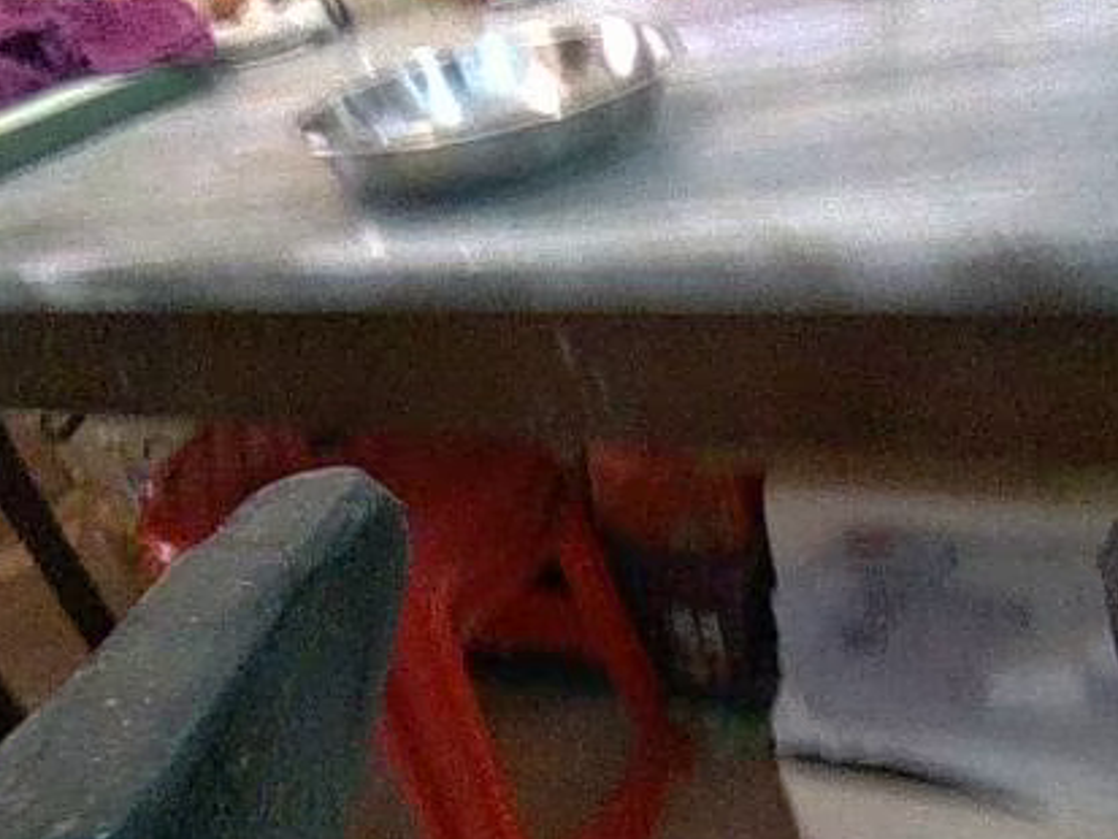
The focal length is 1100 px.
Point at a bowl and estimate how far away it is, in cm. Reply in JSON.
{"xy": [491, 98], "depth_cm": 47.7}
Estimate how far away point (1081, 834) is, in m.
0.721
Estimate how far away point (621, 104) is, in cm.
40.6
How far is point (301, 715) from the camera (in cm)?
7.7
